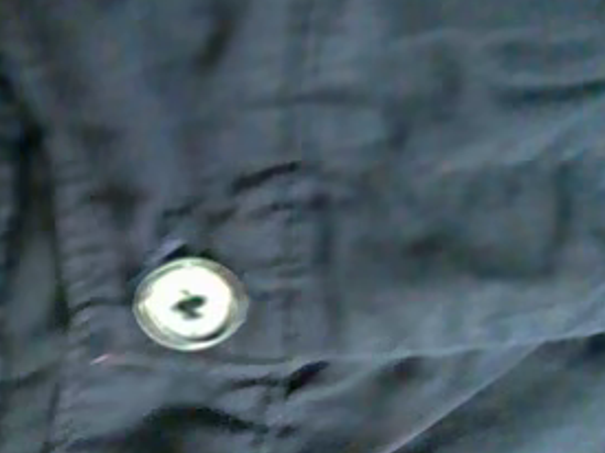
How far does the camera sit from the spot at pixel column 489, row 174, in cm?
16.8 cm, roughly.
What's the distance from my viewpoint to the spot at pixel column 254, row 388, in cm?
About 15.3 cm from the camera.
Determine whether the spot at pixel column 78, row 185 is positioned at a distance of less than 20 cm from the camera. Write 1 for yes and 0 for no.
1
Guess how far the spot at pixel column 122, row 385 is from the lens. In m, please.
The depth is 0.141 m.
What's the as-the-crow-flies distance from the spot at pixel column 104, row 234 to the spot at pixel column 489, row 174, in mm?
Somewhere around 86 mm.
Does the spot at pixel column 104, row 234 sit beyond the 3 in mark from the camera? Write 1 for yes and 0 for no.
1
